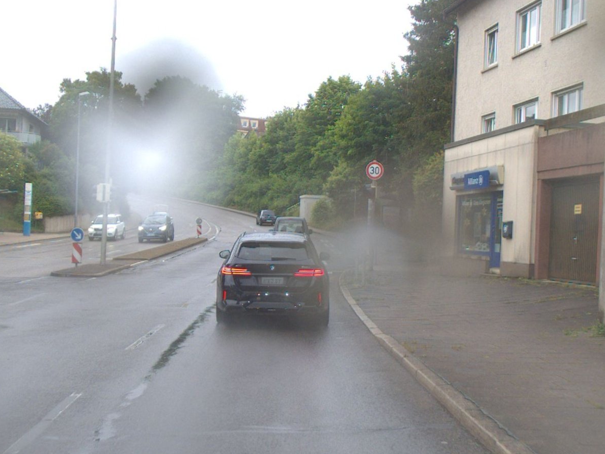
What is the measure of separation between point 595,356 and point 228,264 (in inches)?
214

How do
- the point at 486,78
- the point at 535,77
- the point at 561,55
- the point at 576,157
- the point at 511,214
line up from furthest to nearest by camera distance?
the point at 486,78 → the point at 535,77 → the point at 561,55 → the point at 511,214 → the point at 576,157

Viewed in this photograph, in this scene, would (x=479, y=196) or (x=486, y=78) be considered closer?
(x=479, y=196)

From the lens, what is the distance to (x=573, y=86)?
22.8 m

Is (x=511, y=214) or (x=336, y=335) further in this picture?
(x=511, y=214)

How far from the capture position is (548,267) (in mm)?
19908

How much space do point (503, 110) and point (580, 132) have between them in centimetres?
885

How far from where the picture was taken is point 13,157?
198 feet

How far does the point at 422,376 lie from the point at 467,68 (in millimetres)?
23210

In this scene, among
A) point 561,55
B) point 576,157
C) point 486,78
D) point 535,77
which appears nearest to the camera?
point 576,157

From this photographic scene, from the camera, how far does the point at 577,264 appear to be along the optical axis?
18.6m

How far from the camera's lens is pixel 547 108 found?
23911 millimetres

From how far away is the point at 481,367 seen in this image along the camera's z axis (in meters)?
8.66

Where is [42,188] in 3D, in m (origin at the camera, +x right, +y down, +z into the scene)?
(-19.37, -2.71, 60.69)

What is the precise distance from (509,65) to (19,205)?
42.9 meters

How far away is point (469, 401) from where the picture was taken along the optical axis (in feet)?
22.9

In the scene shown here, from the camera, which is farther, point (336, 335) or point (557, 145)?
point (557, 145)

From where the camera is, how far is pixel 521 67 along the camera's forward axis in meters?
25.6

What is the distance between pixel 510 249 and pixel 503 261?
479 mm

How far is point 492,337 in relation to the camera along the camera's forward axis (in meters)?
11.5

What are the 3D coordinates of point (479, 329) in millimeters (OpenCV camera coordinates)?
(2648, 1463, 12343)

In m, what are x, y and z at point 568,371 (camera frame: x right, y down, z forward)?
(2.73, 1.41, 8.53)

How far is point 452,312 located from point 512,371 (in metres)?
6.45
